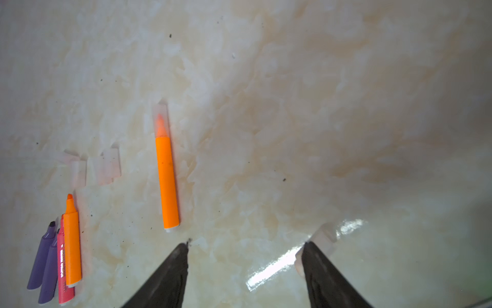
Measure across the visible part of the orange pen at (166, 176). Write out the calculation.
Real span ≈ 13.4 cm
Edge pixels: (158, 104), (172, 227)
Span in pixels = sqrt((172 - 158)^2 + (227 - 104)^2) = 124 px
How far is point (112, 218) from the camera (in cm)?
23.5
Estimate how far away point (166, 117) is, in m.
0.20
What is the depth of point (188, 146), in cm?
19.3
